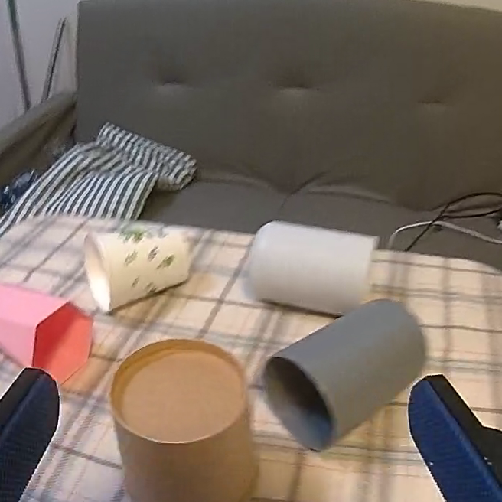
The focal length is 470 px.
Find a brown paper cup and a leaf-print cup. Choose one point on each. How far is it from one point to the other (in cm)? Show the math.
Brown paper cup: pixel (178, 399), depth: about 23.4 cm
Leaf-print cup: pixel (131, 264), depth: about 38.9 cm
Offset across the image: about 8.6 cm
Depth offset = 38.9 - 23.4 = 15.5 cm
Distance = sqrt(offset across the image^2 + depth offset^2) = sqrt(8.6^2 + 15.5^2) = 17.7 cm
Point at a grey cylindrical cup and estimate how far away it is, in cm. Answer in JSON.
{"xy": [343, 371], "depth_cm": 26.9}
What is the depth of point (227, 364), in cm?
25.4
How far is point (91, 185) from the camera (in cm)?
95.0
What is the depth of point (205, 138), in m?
1.078
